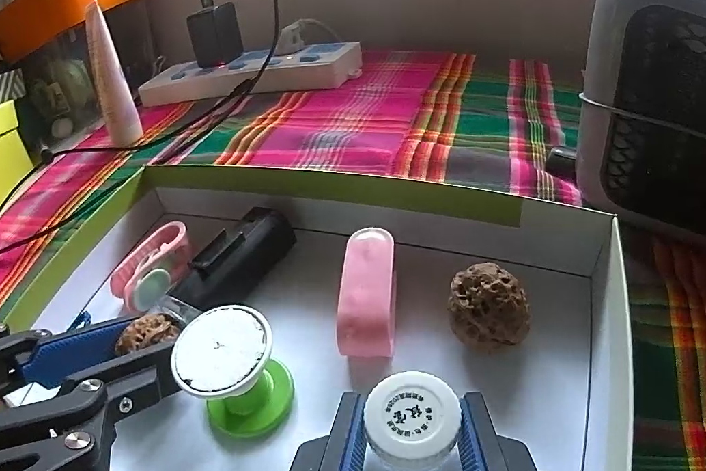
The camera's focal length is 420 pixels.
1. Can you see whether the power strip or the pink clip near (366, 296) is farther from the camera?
The power strip.
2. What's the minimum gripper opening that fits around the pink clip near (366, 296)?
1.8 centimeters.
